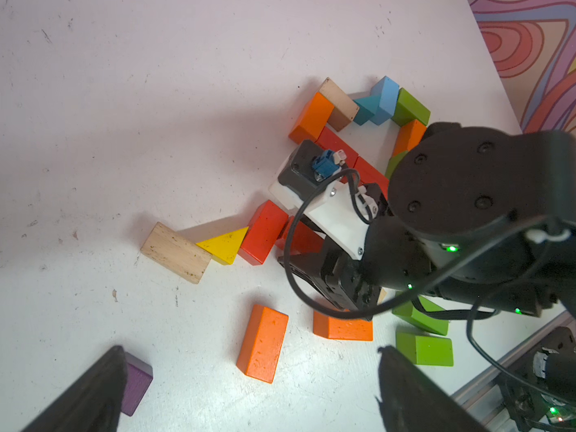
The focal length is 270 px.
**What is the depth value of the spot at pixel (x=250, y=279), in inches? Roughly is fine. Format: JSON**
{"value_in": 12}

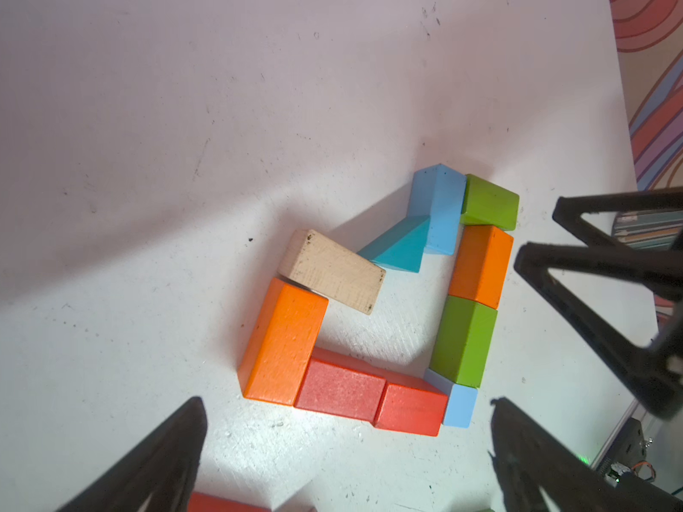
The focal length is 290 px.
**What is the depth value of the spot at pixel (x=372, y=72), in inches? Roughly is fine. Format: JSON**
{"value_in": 8}

